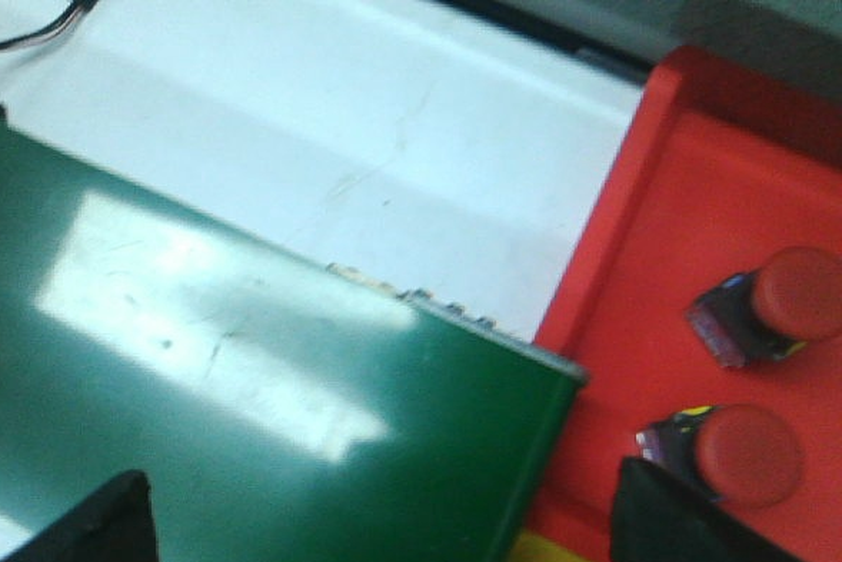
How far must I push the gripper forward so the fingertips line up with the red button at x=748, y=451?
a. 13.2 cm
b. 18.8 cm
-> a.
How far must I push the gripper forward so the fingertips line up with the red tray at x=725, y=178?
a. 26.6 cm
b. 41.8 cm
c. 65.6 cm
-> a.
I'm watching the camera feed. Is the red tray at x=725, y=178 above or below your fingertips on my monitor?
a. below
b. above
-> b.
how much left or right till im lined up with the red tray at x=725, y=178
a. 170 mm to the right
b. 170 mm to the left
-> a.
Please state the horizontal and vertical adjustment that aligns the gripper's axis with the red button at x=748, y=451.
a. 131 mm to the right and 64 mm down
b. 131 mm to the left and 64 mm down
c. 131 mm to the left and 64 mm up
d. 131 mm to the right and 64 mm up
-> a.
